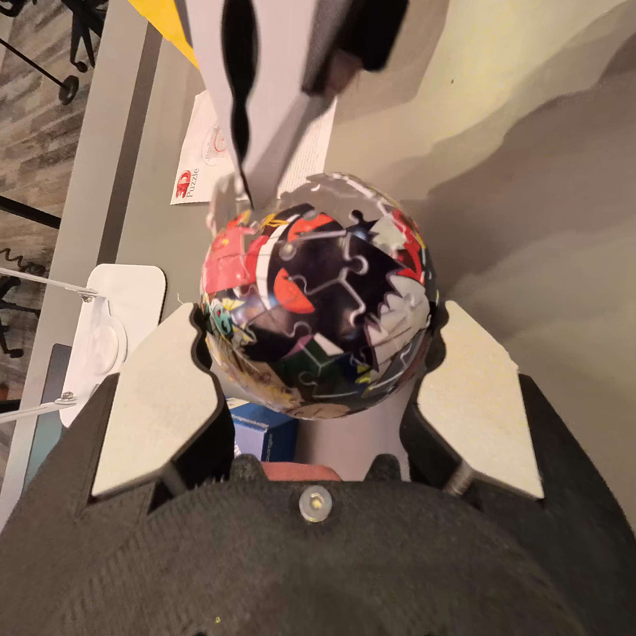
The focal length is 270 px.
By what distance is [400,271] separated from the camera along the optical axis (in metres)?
0.102

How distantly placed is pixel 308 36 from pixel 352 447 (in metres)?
0.227

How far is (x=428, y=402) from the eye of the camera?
0.072 meters

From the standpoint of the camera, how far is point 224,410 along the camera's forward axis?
7.2cm

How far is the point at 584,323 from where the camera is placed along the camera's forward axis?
0.160 metres

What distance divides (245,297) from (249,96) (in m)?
0.080

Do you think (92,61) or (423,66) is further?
(92,61)

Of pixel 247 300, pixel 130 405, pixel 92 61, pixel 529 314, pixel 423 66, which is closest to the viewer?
pixel 130 405

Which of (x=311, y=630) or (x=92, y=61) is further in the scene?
(x=92, y=61)

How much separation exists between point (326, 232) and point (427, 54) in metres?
0.244

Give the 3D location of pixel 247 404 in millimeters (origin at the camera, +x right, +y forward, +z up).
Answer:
(-64, 242, -78)

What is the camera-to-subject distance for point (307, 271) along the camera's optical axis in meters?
0.096

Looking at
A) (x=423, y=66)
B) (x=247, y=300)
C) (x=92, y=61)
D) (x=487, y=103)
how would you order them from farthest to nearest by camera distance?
(x=92, y=61) > (x=423, y=66) > (x=487, y=103) > (x=247, y=300)

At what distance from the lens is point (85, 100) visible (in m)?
2.074

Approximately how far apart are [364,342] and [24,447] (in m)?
0.588

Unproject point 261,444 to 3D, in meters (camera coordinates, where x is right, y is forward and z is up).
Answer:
(-0.039, 0.183, -0.087)

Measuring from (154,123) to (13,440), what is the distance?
1.753ft

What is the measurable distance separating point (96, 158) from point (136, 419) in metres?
0.560

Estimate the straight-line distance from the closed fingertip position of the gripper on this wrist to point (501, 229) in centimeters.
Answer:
14.3

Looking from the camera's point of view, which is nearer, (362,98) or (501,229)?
(501,229)

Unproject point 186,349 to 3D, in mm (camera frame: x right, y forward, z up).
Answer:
(-45, 90, -11)

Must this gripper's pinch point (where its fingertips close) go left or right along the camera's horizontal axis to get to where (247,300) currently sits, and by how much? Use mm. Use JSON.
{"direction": "left", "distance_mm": 27}

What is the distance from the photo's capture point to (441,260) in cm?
19.8

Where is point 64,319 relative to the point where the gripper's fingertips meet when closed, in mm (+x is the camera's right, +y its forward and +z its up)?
(-387, 265, -12)

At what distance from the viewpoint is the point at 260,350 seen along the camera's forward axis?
0.103m

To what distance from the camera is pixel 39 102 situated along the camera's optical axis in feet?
8.065

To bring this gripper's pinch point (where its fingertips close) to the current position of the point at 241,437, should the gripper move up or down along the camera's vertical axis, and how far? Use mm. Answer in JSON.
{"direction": "down", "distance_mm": 96}
